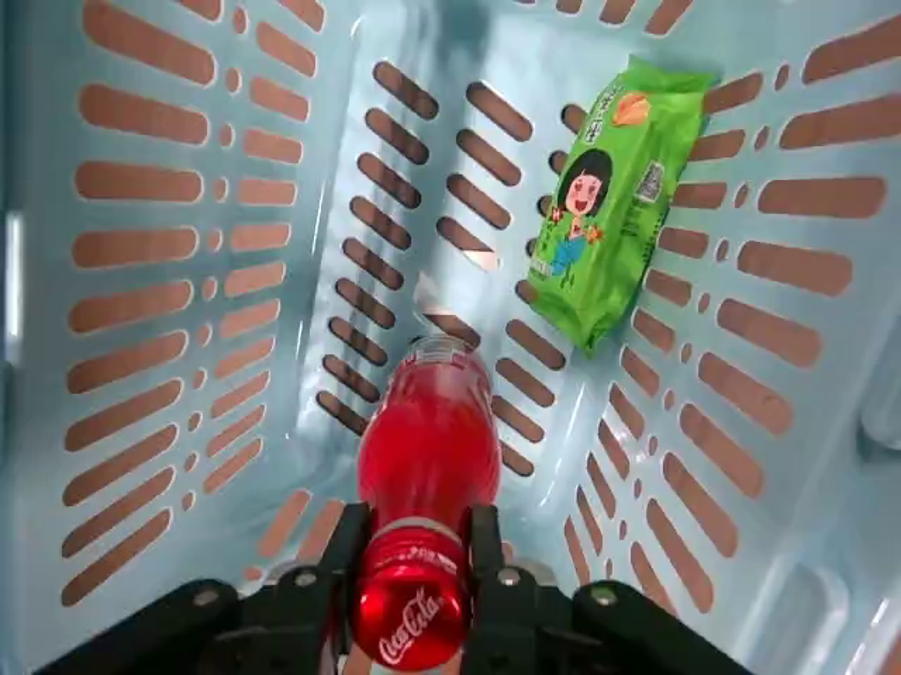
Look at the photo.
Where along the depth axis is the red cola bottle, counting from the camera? 6.3 inches
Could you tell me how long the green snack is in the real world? 4.7 inches
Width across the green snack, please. 2.0 inches
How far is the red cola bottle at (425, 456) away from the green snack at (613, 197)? 5.3 inches
